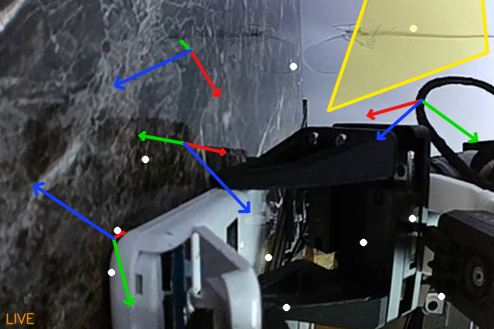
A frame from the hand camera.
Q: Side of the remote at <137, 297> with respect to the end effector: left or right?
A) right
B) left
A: B) left
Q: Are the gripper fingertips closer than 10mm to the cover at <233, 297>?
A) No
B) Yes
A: A) No
